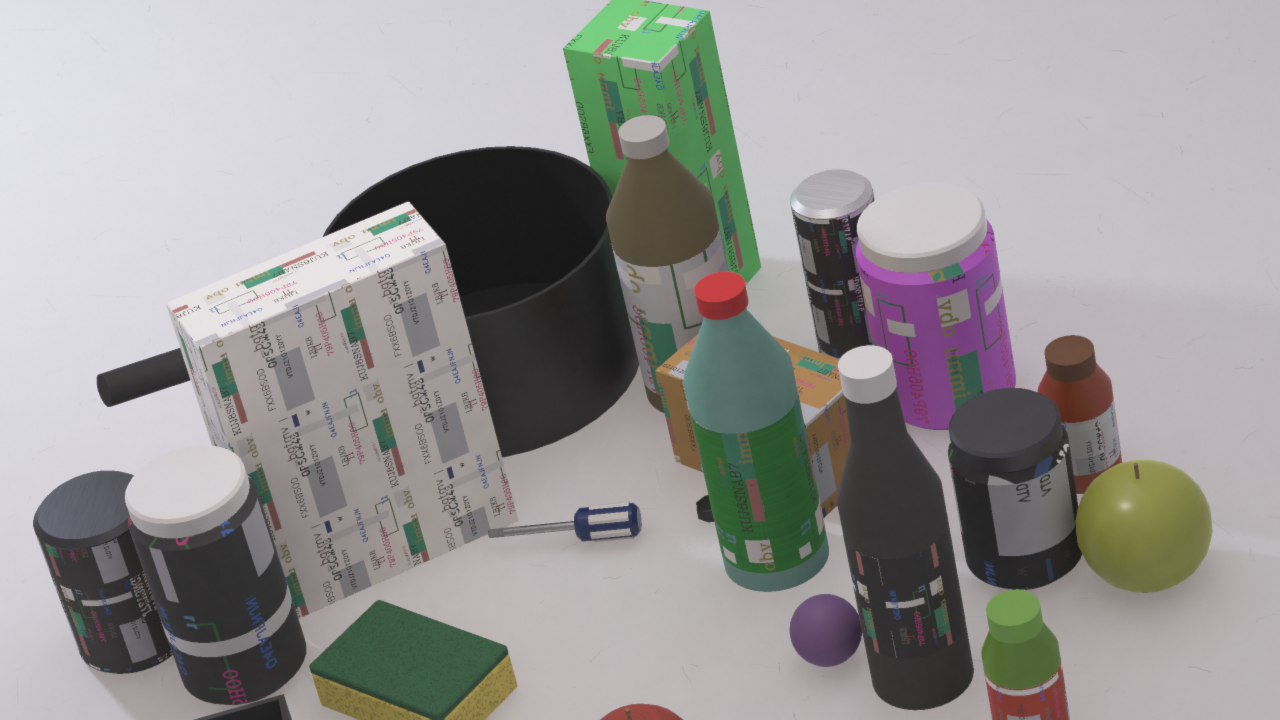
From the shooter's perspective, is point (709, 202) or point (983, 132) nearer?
point (709, 202)

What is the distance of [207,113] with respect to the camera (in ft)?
8.989

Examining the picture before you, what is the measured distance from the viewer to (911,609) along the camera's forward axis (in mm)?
2004

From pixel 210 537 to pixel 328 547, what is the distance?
0.432ft

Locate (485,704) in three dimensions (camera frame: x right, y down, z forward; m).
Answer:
(-0.092, 0.205, 2.106)

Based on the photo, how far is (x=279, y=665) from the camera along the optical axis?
2.155 metres

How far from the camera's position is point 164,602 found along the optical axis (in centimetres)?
212.3

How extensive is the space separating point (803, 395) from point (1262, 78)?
1.702 ft

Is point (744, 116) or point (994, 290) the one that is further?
point (744, 116)

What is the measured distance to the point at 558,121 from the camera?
2.636 m

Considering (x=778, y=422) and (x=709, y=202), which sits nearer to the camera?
(x=778, y=422)

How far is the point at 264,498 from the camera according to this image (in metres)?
2.165

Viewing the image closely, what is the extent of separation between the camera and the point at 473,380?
2191mm

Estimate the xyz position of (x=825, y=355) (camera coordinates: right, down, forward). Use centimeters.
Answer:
(11.6, -0.3, 221.3)

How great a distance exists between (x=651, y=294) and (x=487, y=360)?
11.3 cm

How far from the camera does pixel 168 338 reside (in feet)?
8.205

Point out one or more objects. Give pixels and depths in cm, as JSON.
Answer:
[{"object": "bottle", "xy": [752, 444], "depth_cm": 209.1}, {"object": "can", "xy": [100, 573], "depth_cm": 215.7}]

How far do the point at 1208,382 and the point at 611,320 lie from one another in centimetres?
38.7
